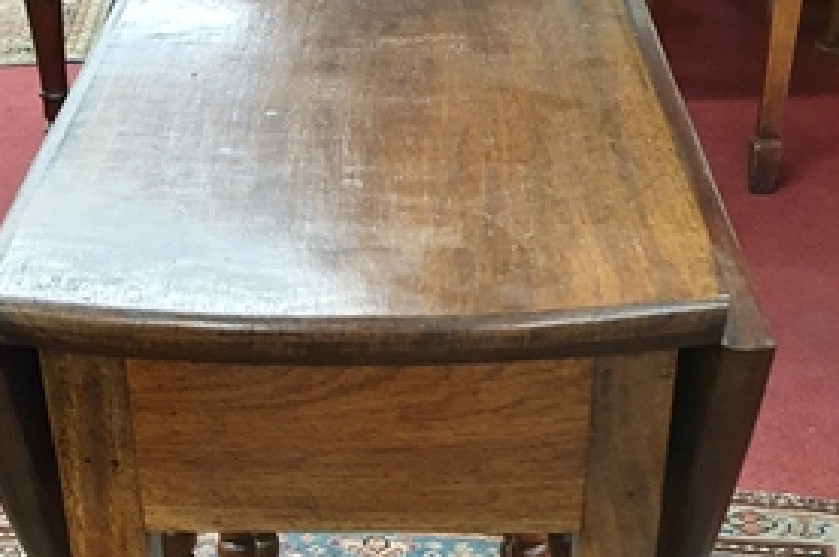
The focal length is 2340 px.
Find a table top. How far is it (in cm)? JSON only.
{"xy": [361, 149], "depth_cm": 146.0}
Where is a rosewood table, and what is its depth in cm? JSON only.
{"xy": [371, 370], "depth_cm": 134.0}
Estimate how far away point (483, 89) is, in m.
1.532
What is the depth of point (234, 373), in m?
1.337
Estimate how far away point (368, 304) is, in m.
1.308
